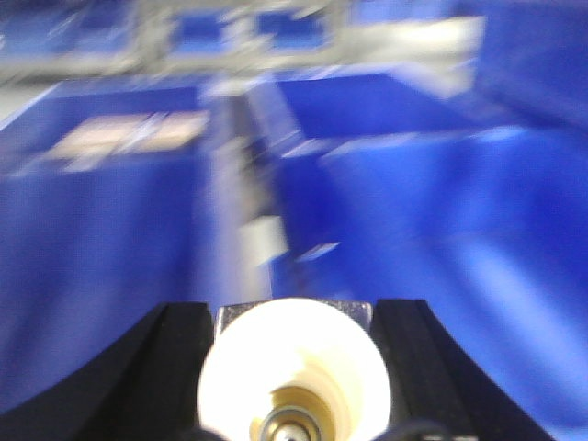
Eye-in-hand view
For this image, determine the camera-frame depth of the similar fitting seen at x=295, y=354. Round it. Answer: 11 cm.
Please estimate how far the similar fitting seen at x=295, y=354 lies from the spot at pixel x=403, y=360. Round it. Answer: 3 cm or so.
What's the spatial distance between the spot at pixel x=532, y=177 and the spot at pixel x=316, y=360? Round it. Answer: Roughly 65 cm in a straight line.
